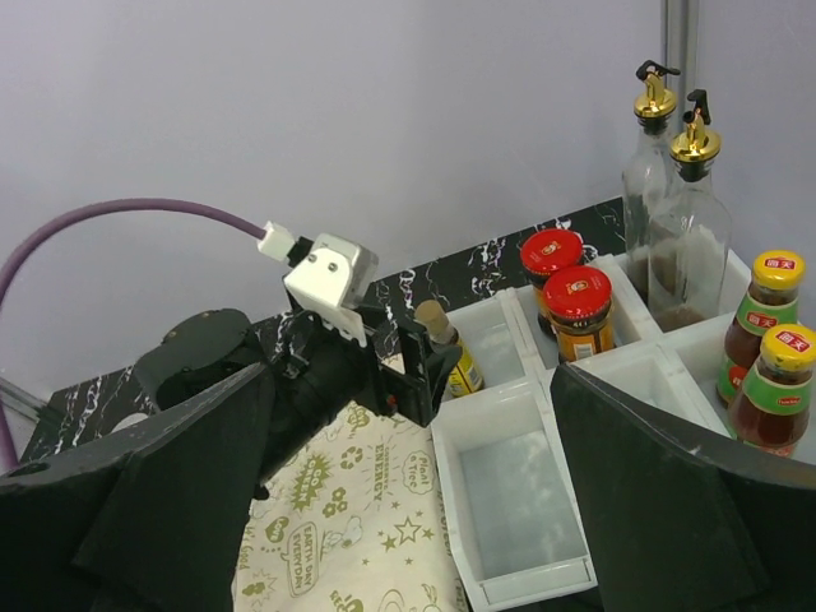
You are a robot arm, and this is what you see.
Q: The gold cap located at (x=778, y=268) or the red-capped jar located at (x=576, y=292): which one is nearer the camera?
A: the gold cap
Q: What's the end-to-end length of the red-capped jar located at (x=576, y=292)?
A: 9.3 cm
Q: Measure the width of the red-capped jar located at (x=576, y=292) from the image.
A: 5.9 cm
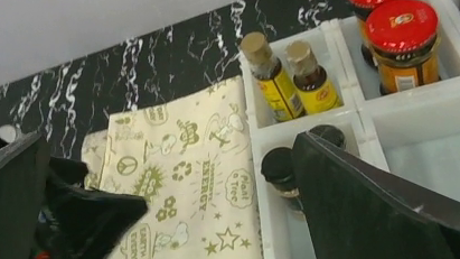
Q: Measure the width of the dark bottle located at (x=317, y=90) from the image.
A: 3.6 cm
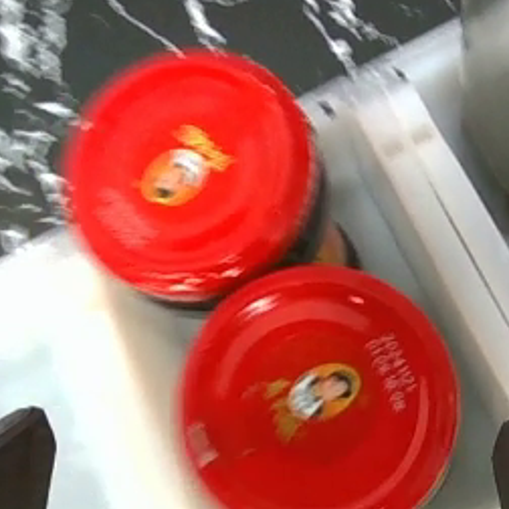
Q: Measure the width of the red lid located at (x=318, y=386) from the image.
A: 6.4 cm
